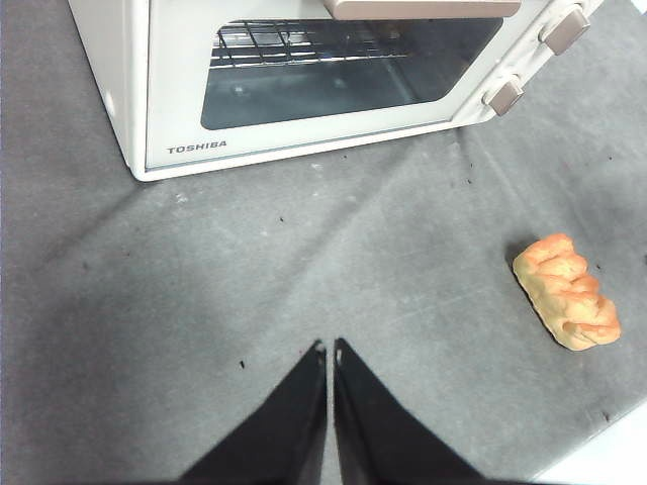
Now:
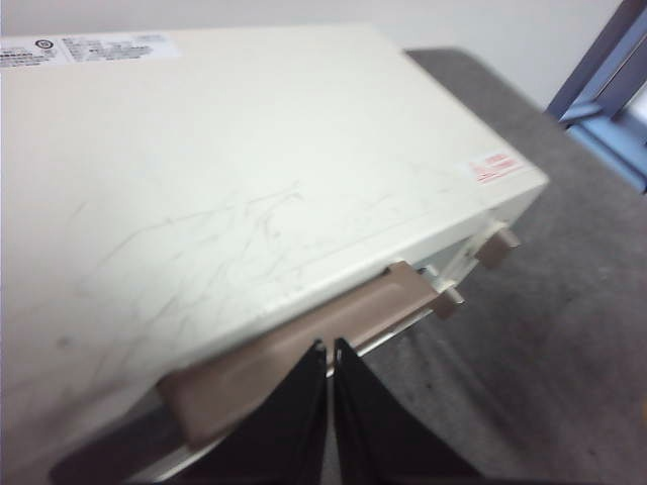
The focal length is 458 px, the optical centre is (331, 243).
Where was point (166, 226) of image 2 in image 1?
out of view
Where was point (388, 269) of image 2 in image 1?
out of view
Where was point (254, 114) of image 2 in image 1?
out of view
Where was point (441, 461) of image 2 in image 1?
on the gripper
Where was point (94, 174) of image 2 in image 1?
out of view
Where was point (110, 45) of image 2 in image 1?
out of view
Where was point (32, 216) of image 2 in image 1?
out of view
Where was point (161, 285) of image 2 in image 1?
out of view
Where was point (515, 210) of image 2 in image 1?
out of view
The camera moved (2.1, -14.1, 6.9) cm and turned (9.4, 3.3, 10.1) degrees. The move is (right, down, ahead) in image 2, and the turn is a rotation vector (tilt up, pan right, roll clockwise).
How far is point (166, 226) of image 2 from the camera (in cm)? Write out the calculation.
Same point in image 1: out of view, so can't triangulate
Depth by eye: about 19.2 cm
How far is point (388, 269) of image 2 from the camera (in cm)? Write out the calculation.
Same point in image 1: out of view, so can't triangulate
Depth by eye: about 23.6 cm
